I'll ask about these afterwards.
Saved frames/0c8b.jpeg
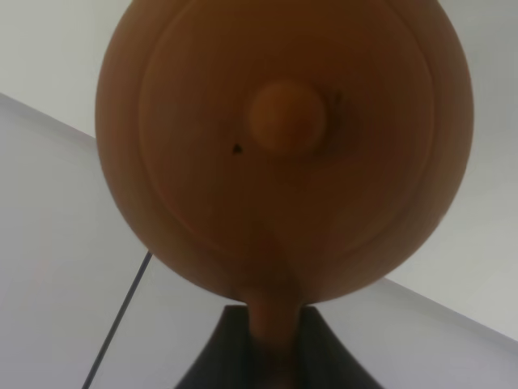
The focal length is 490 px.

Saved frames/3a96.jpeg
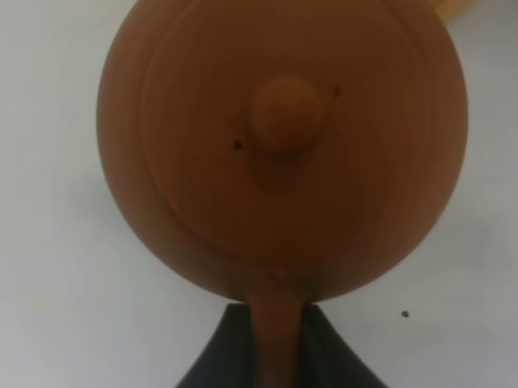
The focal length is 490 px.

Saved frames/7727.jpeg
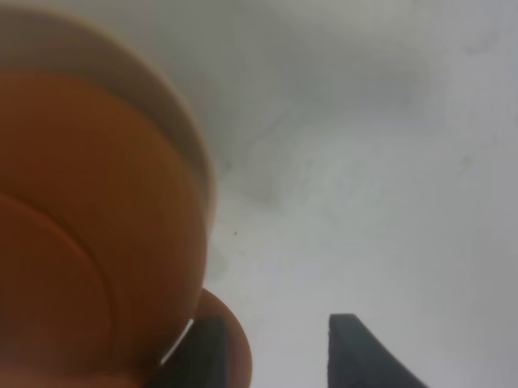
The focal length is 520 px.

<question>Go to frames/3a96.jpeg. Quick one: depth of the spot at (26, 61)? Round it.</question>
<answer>19 centimetres</answer>
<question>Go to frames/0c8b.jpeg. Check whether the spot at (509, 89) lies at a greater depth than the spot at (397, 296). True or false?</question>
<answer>False</answer>
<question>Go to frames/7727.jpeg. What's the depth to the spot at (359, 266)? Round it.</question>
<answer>18 centimetres</answer>
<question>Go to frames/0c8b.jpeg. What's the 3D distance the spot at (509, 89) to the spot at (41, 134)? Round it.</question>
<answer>30 centimetres</answer>
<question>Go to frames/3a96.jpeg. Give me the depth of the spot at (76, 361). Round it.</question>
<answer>21 centimetres</answer>
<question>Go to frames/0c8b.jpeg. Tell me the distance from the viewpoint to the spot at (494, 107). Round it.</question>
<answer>23 centimetres</answer>
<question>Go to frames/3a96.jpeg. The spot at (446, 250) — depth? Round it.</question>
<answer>18 centimetres</answer>
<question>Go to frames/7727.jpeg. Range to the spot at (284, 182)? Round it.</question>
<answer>16 centimetres</answer>
